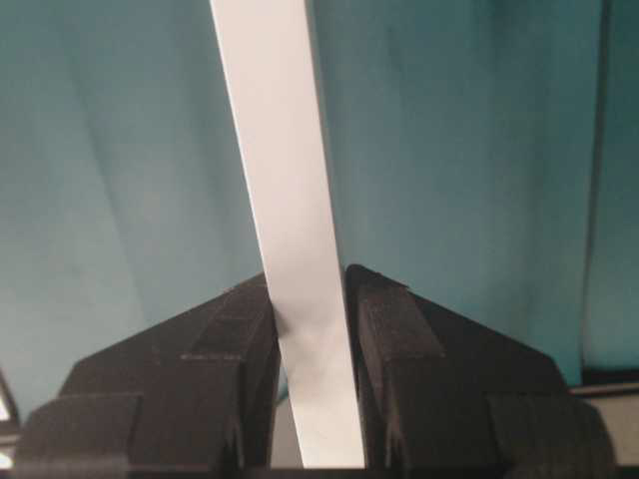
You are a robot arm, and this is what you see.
Depth of the spot at (353, 434) from the viewer? Tell me briefly.
About 143 millimetres.
Judge whether the spot at (416, 234) lies more than 200 millimetres away from the camera. True or false?
true
Tell me how far into the scene the point at pixel (285, 180) sits, measured from the camera. Tell me briefly.
Estimated at 120 millimetres.
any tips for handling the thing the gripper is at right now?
Keep the grip gentle and move slowly so the long strip doesn't bend or slip.
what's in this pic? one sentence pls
A close-up of a long pale strip running down between two dark gripper fingers, with a blurry blue-green surface behind it.
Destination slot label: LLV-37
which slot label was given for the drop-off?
The label given is LLV-37.
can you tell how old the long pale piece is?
No, its age can't be told from a photo.
